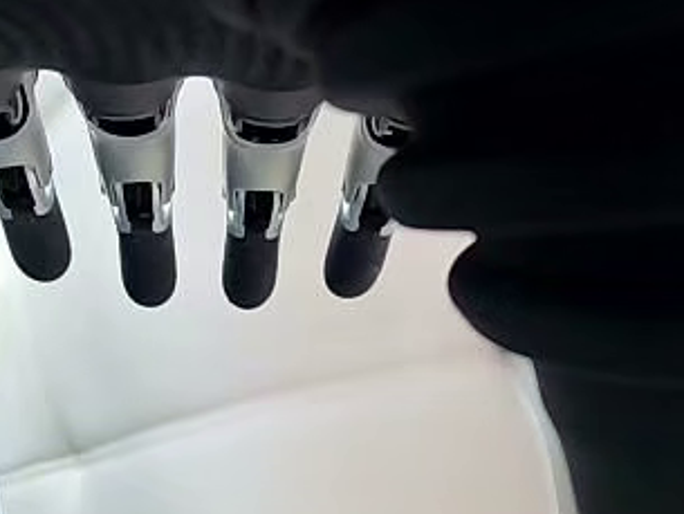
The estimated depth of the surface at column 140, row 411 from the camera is 0.363 m.
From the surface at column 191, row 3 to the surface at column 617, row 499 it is 0.061 m.
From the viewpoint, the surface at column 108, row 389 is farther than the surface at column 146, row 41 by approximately 0.305 m.
